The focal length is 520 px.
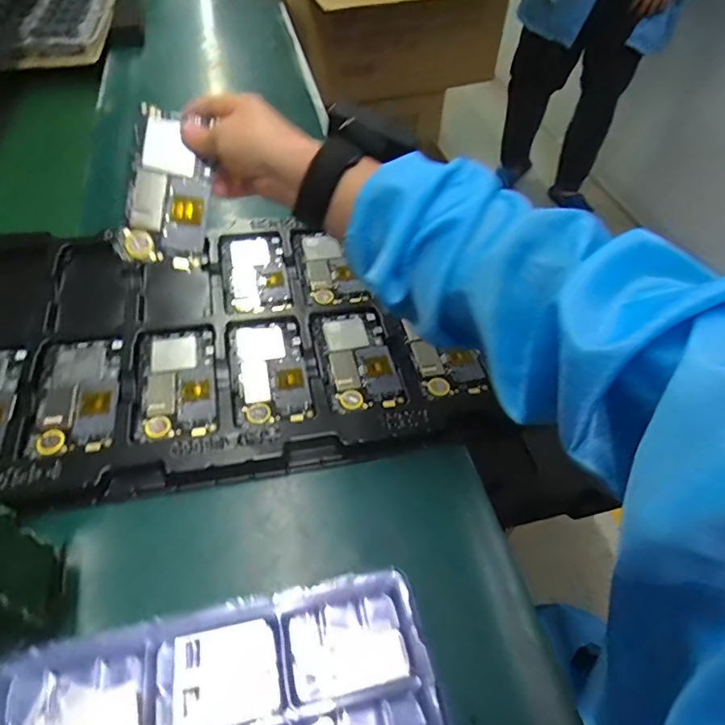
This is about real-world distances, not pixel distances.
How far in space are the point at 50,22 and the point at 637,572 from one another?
3.753 ft

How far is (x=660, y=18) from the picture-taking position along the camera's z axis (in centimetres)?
137.3

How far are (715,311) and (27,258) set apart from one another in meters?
0.622

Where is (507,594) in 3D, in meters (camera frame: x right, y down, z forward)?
(0.103, 0.165, 0.369)

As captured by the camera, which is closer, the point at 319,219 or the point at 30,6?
the point at 319,219

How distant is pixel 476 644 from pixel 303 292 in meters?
0.364

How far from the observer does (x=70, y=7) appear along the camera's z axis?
933 millimetres

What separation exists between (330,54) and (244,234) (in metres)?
0.909

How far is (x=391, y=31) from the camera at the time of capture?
3.809 ft

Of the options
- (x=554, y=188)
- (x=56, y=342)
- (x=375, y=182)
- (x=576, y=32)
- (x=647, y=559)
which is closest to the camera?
(x=647, y=559)

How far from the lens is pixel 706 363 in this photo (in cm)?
20.6

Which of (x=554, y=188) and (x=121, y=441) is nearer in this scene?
(x=121, y=441)

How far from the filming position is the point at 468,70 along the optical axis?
133.0 centimetres

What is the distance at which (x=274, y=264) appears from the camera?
0.584m

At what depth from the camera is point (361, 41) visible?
4.009 feet

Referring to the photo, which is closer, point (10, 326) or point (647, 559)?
point (647, 559)

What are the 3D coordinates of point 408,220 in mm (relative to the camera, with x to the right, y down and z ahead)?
(29, -88, 325)

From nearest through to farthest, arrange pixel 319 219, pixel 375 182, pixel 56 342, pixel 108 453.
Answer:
pixel 375 182 → pixel 319 219 → pixel 108 453 → pixel 56 342

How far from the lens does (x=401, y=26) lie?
113.7 centimetres

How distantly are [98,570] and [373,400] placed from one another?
0.250 m

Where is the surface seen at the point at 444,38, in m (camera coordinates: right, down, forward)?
(0.181, -0.717, 1.151)

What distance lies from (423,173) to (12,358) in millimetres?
403

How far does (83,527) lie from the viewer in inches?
14.97
